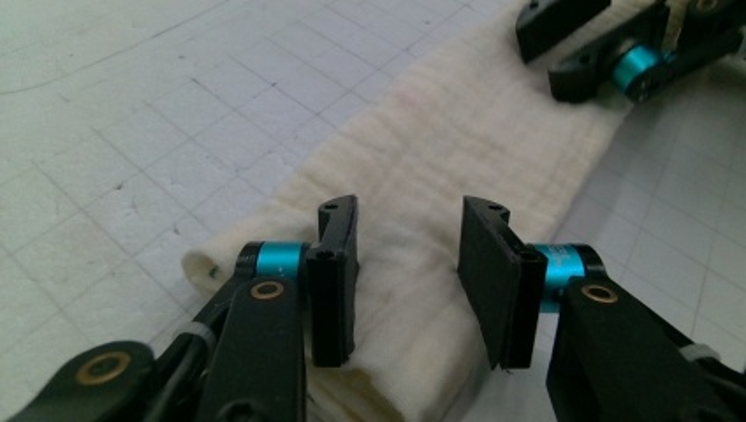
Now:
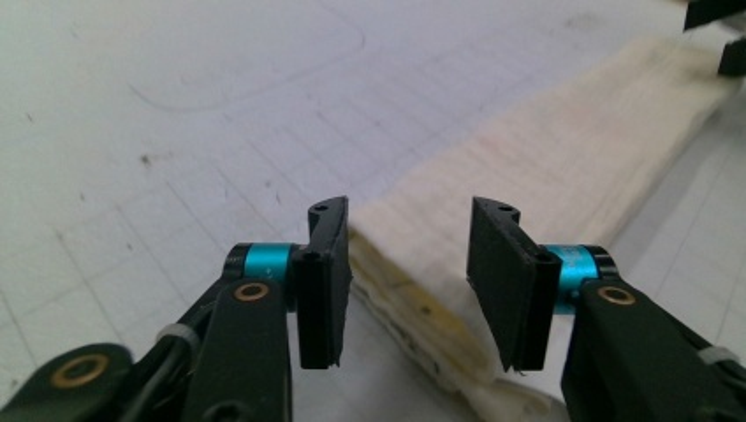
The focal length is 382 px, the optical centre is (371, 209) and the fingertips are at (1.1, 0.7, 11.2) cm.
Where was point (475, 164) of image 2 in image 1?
[397, 133]
